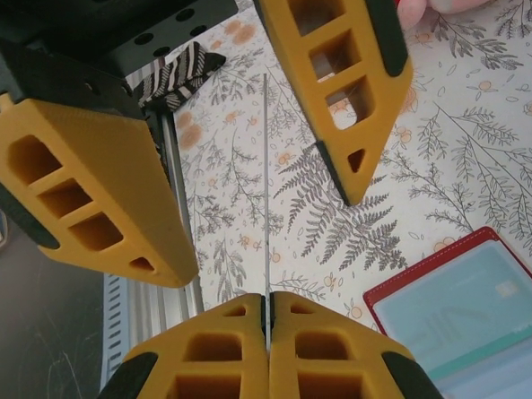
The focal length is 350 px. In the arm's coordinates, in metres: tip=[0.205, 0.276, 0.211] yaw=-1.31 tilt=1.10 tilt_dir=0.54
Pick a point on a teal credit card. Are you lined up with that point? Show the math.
Teal credit card: at (477, 305)
Spot straight below the gripper: (409, 369)
Gap right in the picture ≈ 0.052 m
Gap up in the picture ≈ 0.034 m
Picture right, in the arm's axes = (cos(yaw), sin(yaw)) = (cos(-1.31), sin(-1.31)) = (0.258, -0.966)
Picture up, in the arm's axes = (-sin(yaw), cos(yaw)) = (0.966, 0.258)
Move = gap right × picture right + gap up × picture up = 0.052 × (0.258, -0.966) + 0.034 × (0.966, 0.258) = (0.046, -0.041) m
Goal = tip + move = (0.205, 0.276) + (0.046, -0.041) = (0.251, 0.235) m
Distance to move = √(0.046² + (-0.041)²) = 0.062 m
Lined up (within 0.02 m)? 0.062 ≥ 0.02, so no
